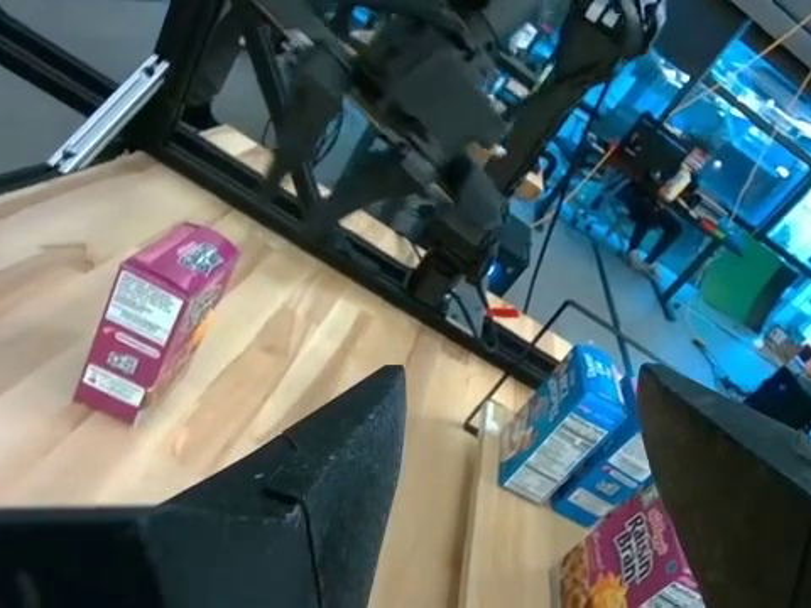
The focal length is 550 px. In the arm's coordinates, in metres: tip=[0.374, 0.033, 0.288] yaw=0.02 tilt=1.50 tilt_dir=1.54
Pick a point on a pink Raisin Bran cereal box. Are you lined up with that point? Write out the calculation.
Pink Raisin Bran cereal box: at (173, 277)
Where the gripper would land if lowered vertically: below the image
Offset right in the image ≈ -0.126 m
Offset up in the image ≈ 0.204 m
Image right, in the arm's axes = (cos(yaw), sin(yaw)) = (cos(0.02), sin(0.02)) = (1.000, 0.020)
Image up, in the arm's axes = (-sin(yaw), cos(yaw)) = (-0.020, 1.000)
Move = offset right × image right + offset up × image up = -0.126 × (1.000, 0.020) + 0.204 × (-0.020, 1.000) = (-0.130, 0.201) m
Target = tip + move = (0.374, 0.033) + (-0.130, 0.201) = (0.244, 0.234) m
Distance to move = √((-0.130)² + 0.201²) = 0.239 m
Lined up (within 0.02 m)? 0.239 ≥ 0.02, so no
